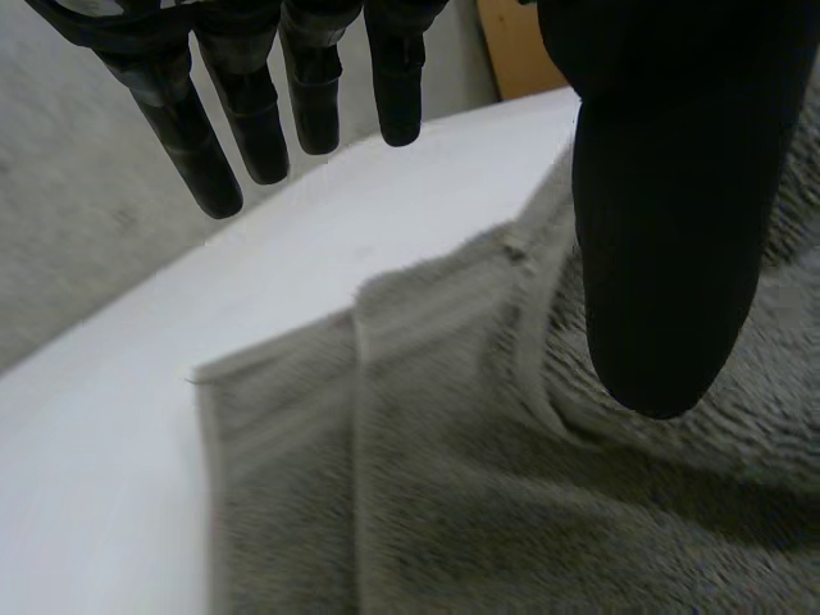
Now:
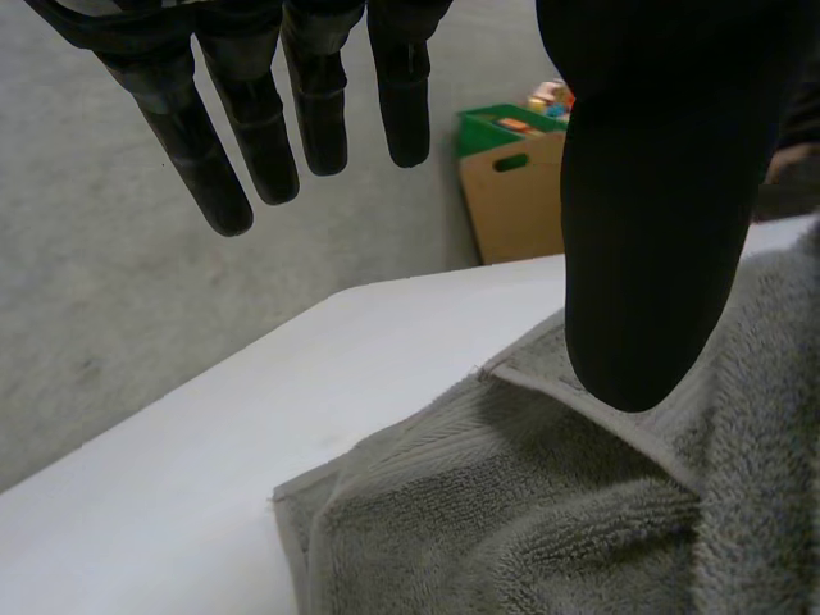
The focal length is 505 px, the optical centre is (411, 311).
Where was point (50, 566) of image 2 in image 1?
[133, 368]
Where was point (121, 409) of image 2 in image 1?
[162, 256]
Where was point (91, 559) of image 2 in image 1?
[165, 359]
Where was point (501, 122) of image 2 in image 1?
out of view
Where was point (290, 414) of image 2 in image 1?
[322, 241]
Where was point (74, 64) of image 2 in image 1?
out of view
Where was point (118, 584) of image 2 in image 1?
[193, 371]
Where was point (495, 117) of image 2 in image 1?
out of view
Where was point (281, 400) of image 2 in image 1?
[312, 232]
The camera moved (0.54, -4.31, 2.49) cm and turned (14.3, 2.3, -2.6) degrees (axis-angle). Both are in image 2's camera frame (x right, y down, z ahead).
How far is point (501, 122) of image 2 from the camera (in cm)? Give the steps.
Match in image 1: out of view, so can't triangulate
Depth by eye ≈ 131.9 cm
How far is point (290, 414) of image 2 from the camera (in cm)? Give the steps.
Match in image 1: (322, 241)
Lens distortion: small
Corrected for the turn = (322, 241) rotated by (-14.3, -2.3, 2.6) degrees = (302, 363)
Shift in y = 363 - 414 = -51 px
Pixels from centre = 363 - 311 = 52 px
Depth = (focal length · move down - pixels from centre · move ahead) / shift = (505 · (-4.31) - 52 · 2.49) / (-51) = (-2176.55 - 129.48) / (-51) = -2306.03 / (-51) = 45.2 cm
